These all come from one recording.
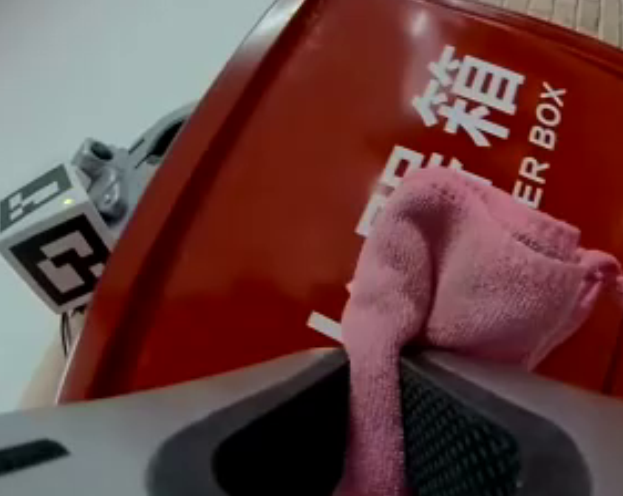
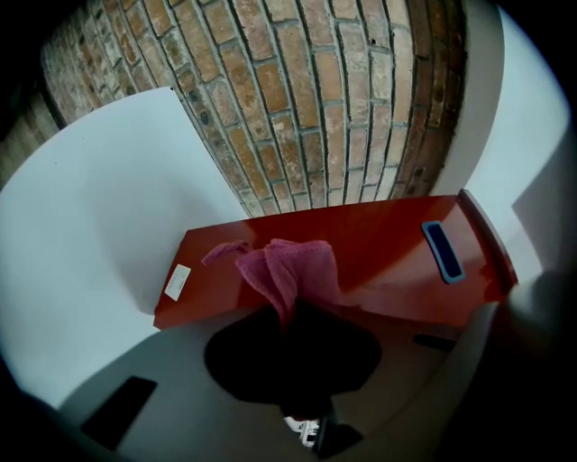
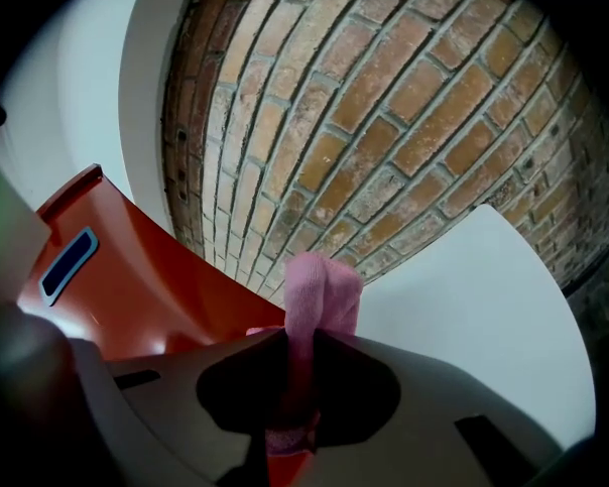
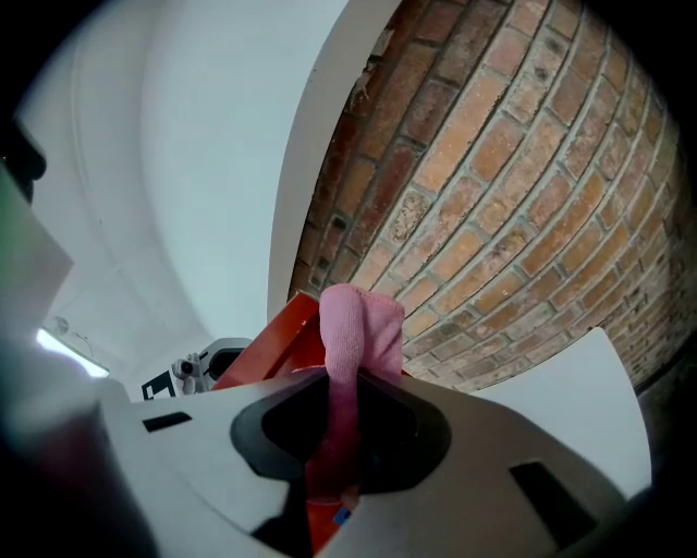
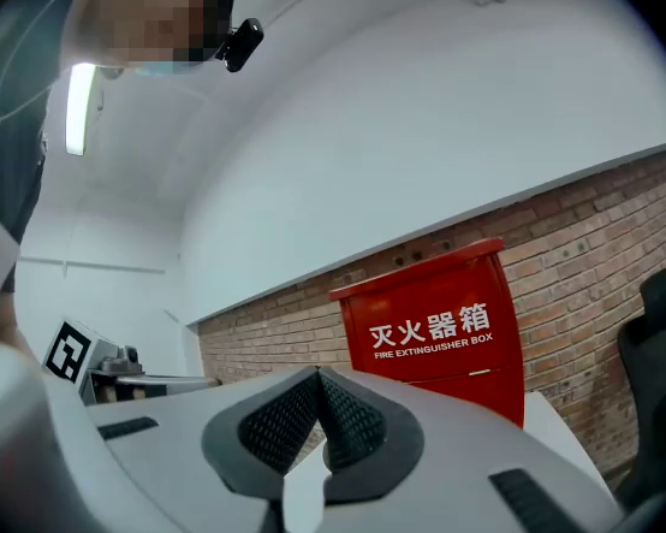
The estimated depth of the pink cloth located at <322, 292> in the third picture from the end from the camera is 100 mm.
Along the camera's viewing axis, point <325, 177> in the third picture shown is 271 mm out.
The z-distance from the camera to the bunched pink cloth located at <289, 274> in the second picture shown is 108 mm.
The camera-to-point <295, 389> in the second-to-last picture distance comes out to 67 mm.
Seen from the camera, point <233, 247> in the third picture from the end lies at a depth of 498 mm.
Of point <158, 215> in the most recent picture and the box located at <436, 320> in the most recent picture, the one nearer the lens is the box located at <436, 320> in the most recent picture.
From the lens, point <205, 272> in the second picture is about 162 mm away.
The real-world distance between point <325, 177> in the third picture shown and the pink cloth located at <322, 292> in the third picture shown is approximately 232 mm.
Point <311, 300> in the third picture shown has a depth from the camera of 95 mm.
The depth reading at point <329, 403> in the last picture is 87 mm.
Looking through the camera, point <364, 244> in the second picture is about 139 mm away.
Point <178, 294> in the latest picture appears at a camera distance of 1873 mm.
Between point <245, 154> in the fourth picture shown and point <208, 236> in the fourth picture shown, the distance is 325 mm.
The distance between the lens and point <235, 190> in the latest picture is 1308 mm.
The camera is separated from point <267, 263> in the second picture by 108 mm.
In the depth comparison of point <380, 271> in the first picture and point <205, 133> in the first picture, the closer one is point <380, 271> in the first picture.
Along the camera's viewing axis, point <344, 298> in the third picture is 102 mm out.
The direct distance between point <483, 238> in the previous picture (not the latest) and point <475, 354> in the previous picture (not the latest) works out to 302 mm.
